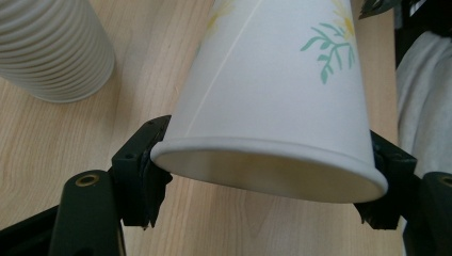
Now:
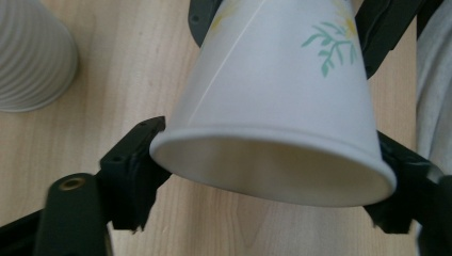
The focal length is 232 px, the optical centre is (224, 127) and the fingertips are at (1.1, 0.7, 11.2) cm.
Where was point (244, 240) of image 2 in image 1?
[250, 230]
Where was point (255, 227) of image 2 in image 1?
[260, 219]
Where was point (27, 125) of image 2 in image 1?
[65, 115]
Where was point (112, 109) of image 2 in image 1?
[140, 107]
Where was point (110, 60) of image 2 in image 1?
[141, 67]
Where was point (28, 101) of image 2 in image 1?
[69, 94]
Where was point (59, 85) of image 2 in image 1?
[96, 83]
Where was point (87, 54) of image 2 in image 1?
[123, 61]
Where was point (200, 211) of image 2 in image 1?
[212, 202]
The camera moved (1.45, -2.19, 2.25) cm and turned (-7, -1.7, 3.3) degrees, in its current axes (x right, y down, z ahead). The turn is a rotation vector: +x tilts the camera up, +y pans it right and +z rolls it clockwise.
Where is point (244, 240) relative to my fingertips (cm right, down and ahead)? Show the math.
Match in image 1: (250, 230)
Lens distortion: small
Corrected for the turn = (250, 230) rotated by (7, 1.7, -3.3) degrees = (261, 196)
Shift in y = 196 - 240 = -44 px
Pixels from centre = 196 - 127 = 69 px
Depth = (focal length · move down - pixels from centre · move ahead) / shift = (232 · (-2.19) - 69 · 2.25) / (-44) = (-508.08 - 155.25) / (-44) = -663.33 / (-44) = 15.1 cm
Right of the camera = (x - centre x) · depth / focal length = (244 - 224) · 15.1 / 232 = 1.3 cm
Down from the camera = (y - centre y) · depth / focal length = (240 - 127) · 15.1 / 232 = 7.4 cm
Offset = (right, down, depth) - fingertips = (1.3, 7.4, 15.1) - (1.1, 0.7, 11.2) = (0.2, 6.7, 3.9) cm
Would the fingertips close on that exact spot? no
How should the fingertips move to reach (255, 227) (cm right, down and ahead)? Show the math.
Match in image 1: (260, 219)
Lens distortion: small
Corrected for the turn = (260, 219) rotated by (7, 1.7, -3.3) degrees = (270, 186)
Shift in y = 186 - 227 = -41 px
Pixels from centre = 186 - 127 = 59 px
Depth = (focal length · move down - pixels from centre · move ahead) / shift = (232 · (-2.19) - 59 · 2.25) / (-41) = (-508.08 - 132.75) / (-41) = -640.83 / (-41) = 15.6 cm
Right of the camera = (x - centre x) · depth / focal length = (255 - 224) · 15.6 / 232 = 2.1 cm
Down from the camera = (y - centre y) · depth / focal length = (227 - 127) · 15.6 / 232 = 6.7 cm
Offset = (right, down, depth) - fingertips = (2.1, 6.7, 15.6) - (1.1, 0.7, 11.2) = (1.0, 6.0, 4.4) cm
Would the fingertips close on that exact spot? no
